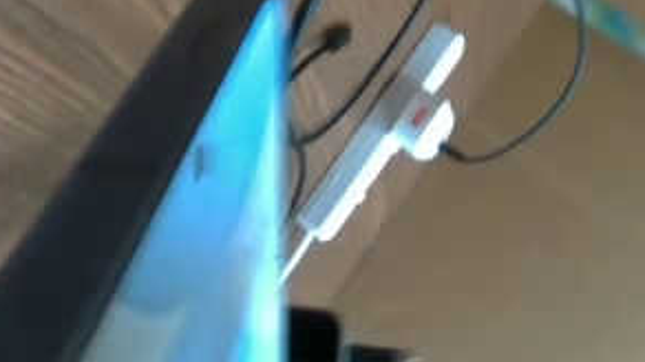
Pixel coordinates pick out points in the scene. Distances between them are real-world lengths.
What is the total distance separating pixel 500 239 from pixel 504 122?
16.5cm

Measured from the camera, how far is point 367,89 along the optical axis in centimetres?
55.1

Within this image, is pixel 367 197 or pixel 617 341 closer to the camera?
pixel 367 197

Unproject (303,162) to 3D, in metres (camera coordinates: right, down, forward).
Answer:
(-0.012, -0.013, 0.525)

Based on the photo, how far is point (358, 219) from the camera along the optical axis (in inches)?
32.89

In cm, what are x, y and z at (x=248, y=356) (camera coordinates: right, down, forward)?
(-1.1, 2.8, 11.3)

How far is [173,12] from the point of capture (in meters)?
0.29

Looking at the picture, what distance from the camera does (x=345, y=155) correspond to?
0.59m

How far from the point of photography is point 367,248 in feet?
3.28

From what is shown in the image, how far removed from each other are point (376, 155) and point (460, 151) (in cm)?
43.6

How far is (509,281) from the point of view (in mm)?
959

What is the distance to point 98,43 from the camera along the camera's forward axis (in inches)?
10.19

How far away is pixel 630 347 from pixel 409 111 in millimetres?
553

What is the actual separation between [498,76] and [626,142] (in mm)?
199

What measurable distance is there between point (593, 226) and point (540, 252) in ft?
0.26

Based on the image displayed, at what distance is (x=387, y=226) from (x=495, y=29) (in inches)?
12.41

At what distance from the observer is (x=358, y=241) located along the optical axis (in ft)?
3.03

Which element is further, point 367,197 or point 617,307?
point 617,307

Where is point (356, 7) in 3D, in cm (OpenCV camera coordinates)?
(2.2, -10.4, 43.6)

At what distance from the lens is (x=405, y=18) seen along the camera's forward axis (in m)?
0.53
